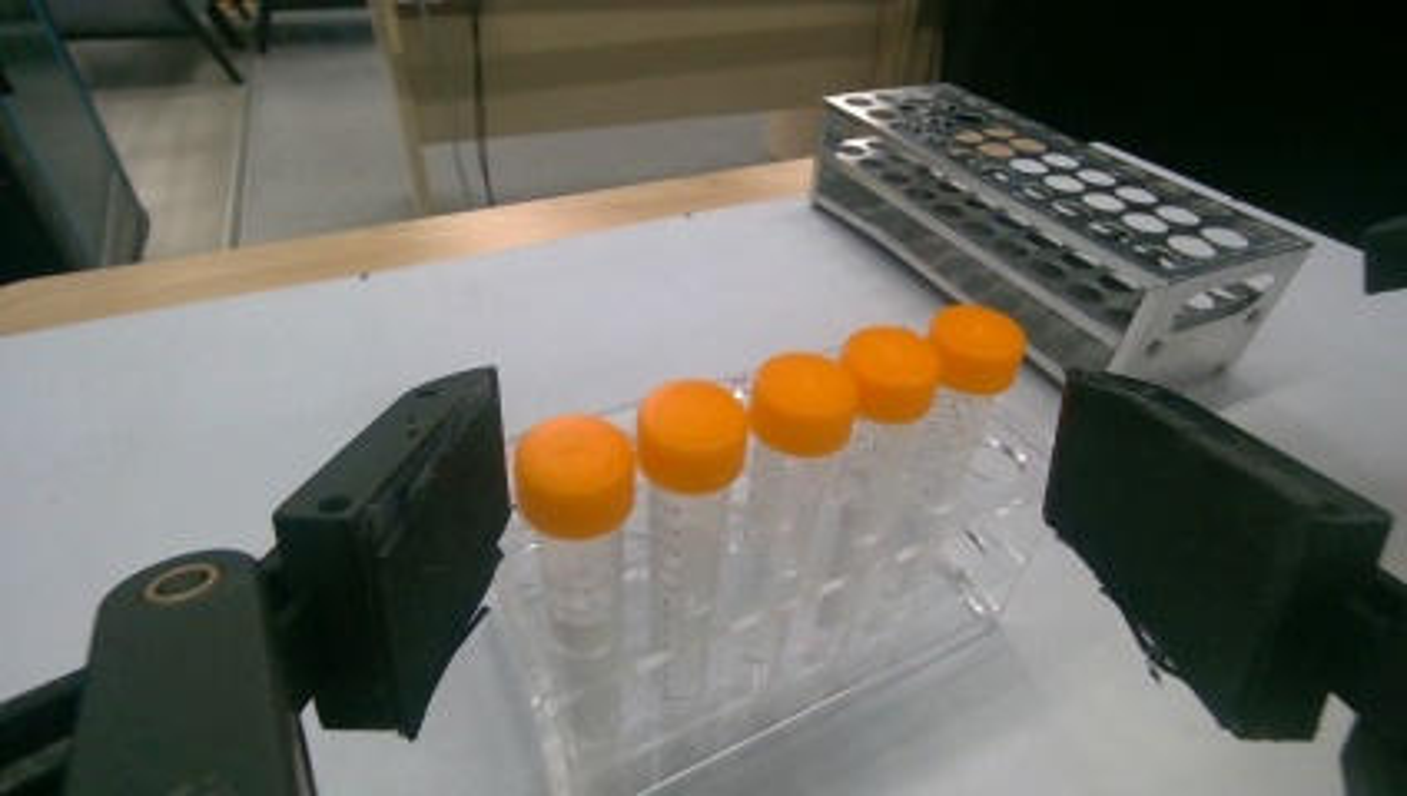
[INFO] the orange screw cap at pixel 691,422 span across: 2 cm
